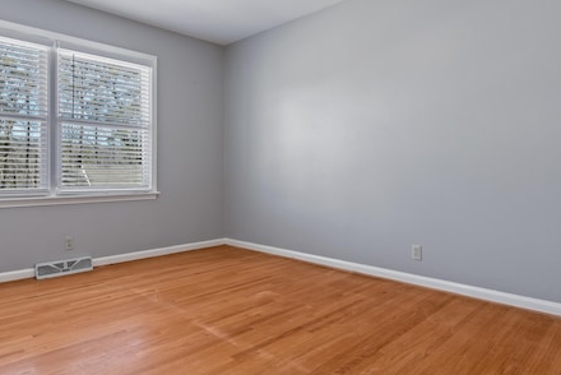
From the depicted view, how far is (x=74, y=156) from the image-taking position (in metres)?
3.50

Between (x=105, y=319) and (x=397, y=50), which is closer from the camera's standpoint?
(x=105, y=319)

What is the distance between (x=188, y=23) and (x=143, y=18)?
51 centimetres

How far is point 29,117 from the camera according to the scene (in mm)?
3163

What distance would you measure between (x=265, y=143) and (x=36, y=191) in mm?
2552

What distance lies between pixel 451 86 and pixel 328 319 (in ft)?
6.99

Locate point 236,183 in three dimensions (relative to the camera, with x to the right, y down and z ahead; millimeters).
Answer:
(-621, -65, 4847)

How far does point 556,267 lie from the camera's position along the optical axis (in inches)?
104

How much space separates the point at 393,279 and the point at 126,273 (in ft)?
8.36

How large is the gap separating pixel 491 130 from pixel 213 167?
10.6ft

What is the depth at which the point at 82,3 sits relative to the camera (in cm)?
346

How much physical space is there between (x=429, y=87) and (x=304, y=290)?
2.05 metres

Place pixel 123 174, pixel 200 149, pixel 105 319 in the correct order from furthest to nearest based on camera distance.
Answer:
pixel 200 149 > pixel 123 174 > pixel 105 319

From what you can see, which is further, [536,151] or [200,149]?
[200,149]

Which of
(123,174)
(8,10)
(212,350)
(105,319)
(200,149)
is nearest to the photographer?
(212,350)

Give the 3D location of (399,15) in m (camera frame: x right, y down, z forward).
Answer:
(1.08, -1.58, 3.33)

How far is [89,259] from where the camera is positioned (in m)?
3.53

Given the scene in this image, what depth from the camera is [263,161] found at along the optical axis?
14.8 ft

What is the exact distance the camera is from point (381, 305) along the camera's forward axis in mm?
2754

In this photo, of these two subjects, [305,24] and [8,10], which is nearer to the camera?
[8,10]

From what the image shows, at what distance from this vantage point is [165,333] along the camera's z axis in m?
2.17

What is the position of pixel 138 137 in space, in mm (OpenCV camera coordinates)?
(-1685, -595, 4050)

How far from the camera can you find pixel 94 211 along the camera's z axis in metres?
3.67
